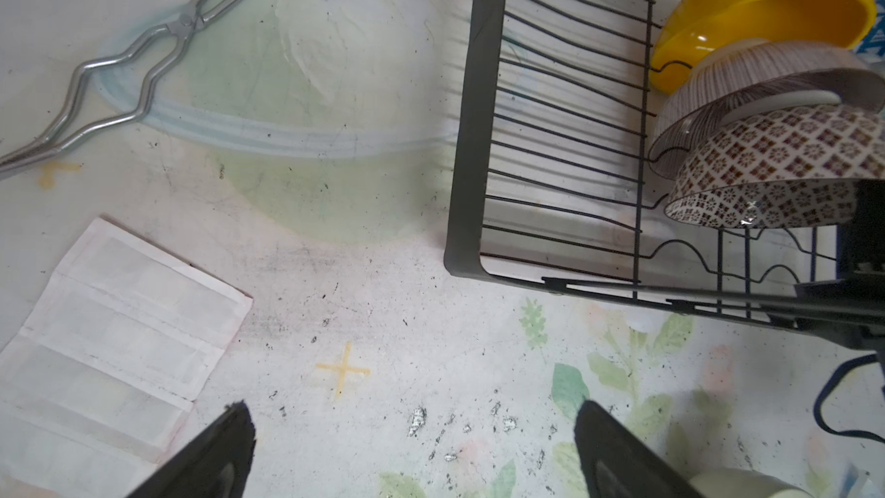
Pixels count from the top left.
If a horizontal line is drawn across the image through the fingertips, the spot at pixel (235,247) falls above it.
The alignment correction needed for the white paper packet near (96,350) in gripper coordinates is 16.4 centimetres left and 3.8 centimetres down.
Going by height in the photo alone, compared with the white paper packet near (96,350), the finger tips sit lower.
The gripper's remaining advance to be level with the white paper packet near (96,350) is 6.8 centimetres.
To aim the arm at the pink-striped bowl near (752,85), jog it 20.0 centimetres right and 7.4 centimetres up.
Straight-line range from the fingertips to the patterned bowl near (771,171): 23.2 centimetres.
